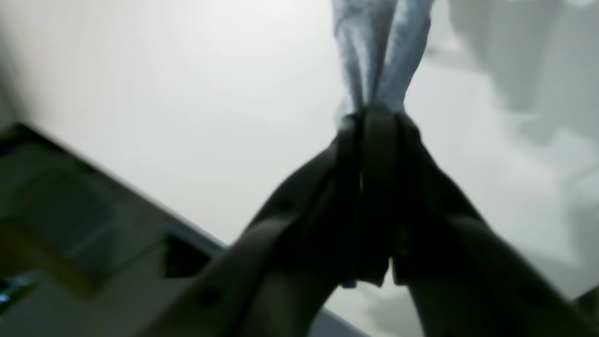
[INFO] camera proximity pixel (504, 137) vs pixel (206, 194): pixel (504, 137)
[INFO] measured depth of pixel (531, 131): 25.4 cm
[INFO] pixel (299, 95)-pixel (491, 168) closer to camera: pixel (491, 168)
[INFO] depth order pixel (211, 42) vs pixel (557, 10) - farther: pixel (211, 42)
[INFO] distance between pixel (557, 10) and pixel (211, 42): 29.1 cm
